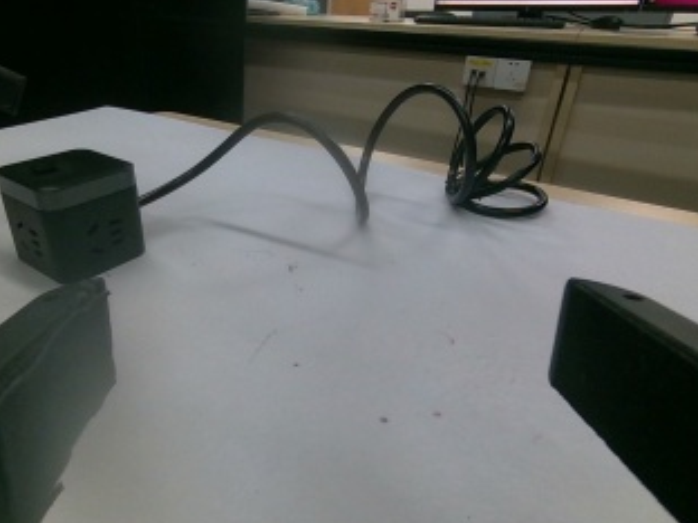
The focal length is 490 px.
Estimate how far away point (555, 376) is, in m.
0.083
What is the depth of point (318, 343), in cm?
22.8
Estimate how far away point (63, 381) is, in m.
0.075
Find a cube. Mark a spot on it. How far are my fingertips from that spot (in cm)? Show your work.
Where the fingertips would meet: pixel (326, 294), depth ≈ 11.2 cm
Cube: pixel (65, 208), depth ≈ 25.1 cm
Ahead = object depth - fingertip depth = 25.1 - 11.2 = 13.9 cm
Right of the fingertips ≈ -12.4 cm
Down from the fingertips ≈ -3.6 cm
Total distance = √(ahead² + right² + down²) = √(13.9² + (-12.4)² + (-3.6)²) = 19.0 cm
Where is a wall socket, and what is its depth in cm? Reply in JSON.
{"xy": [500, 72], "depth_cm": 131.6}
